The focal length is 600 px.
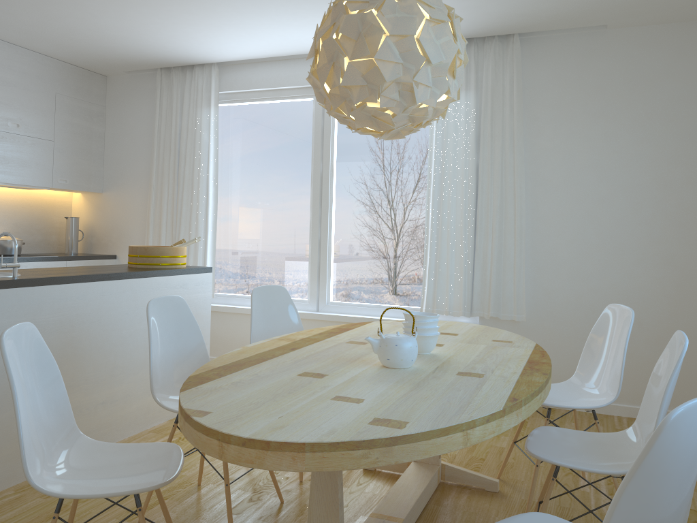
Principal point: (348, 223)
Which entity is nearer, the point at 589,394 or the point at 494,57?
the point at 589,394

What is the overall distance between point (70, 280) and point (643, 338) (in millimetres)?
3625

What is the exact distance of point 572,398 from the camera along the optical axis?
2.86 meters

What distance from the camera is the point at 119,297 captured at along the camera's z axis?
133 inches

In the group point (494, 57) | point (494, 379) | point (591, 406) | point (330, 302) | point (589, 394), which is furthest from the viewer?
point (330, 302)

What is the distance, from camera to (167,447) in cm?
199

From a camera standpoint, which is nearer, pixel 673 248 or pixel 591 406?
pixel 591 406

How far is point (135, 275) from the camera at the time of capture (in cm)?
349

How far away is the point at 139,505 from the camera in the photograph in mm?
1725

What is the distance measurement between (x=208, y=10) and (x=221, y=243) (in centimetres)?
216

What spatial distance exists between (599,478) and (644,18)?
9.63 ft

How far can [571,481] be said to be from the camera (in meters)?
2.99

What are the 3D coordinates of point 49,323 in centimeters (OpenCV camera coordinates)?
(-146, 49, 294)

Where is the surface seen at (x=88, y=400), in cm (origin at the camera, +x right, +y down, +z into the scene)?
(-137, 94, 318)

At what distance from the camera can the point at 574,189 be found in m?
4.31

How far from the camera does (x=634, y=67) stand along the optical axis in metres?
4.19

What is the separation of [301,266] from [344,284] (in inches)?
16.7

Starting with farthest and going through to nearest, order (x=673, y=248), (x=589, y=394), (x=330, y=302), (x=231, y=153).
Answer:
1. (x=231, y=153)
2. (x=330, y=302)
3. (x=673, y=248)
4. (x=589, y=394)

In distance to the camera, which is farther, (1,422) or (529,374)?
(1,422)

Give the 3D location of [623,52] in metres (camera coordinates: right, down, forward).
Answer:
(1.93, -1.20, 4.22)

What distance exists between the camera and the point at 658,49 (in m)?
4.14

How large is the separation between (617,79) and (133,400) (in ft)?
12.5

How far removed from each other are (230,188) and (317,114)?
3.52ft
